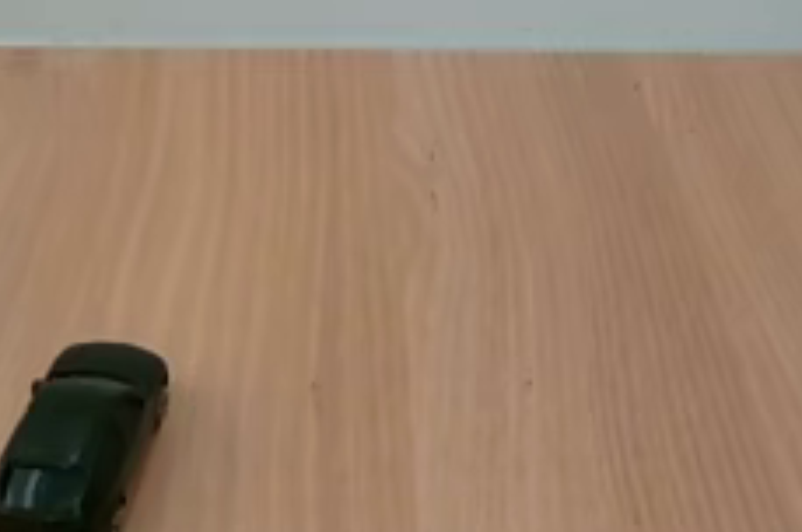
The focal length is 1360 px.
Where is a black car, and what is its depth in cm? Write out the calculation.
Location: (68, 463)
Edges: (16, 431), (134, 475)
Apparent size = √((134 − 16)² + (475 − 431)²) = 126 px
True size ≈ 2.8 cm
Distance = focal length × true size ÷ apparent size = 1360 × 2.8 ÷ 126 = 30.2 cm
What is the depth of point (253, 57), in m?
0.48
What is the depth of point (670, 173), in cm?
41.3
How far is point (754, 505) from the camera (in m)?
0.30
